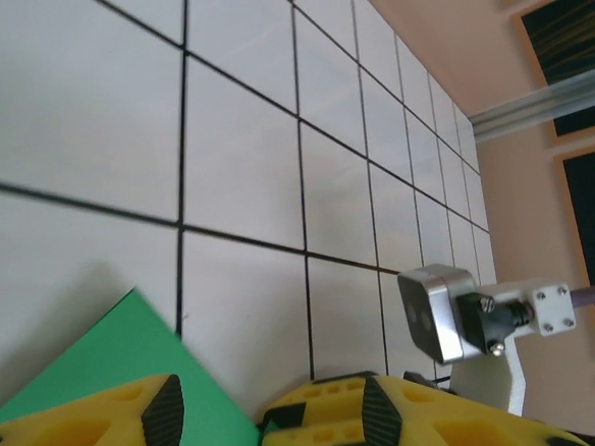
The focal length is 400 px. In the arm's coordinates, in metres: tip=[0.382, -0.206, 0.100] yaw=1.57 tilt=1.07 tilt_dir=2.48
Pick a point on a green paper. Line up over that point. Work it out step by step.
Green paper: at (129, 346)
Where the gripper would land: (98, 385)
Gap right in the picture: about 0.011 m
Gap up in the picture: about 0.015 m
Picture right, in the arm's axes = (cos(yaw), sin(yaw)) = (cos(1.57), sin(1.57)) = (0.001, 1.000)
Picture up, in the arm's axes = (-sin(yaw), cos(yaw)) = (-1.000, 0.001)
Move = gap right * picture right + gap up * picture up = 0.011 * (0.001, 1.000) + 0.015 * (-1.000, 0.001) = (-0.015, 0.011) m
Goal = tip + move = (0.382, -0.206) + (-0.015, 0.011) = (0.367, -0.195) m
Length of the move = sqrt((-0.015)^2 + 0.011^2) = 0.019 m
Already lined up (within 0.02 m)? 0.019 < 0.02, so yes
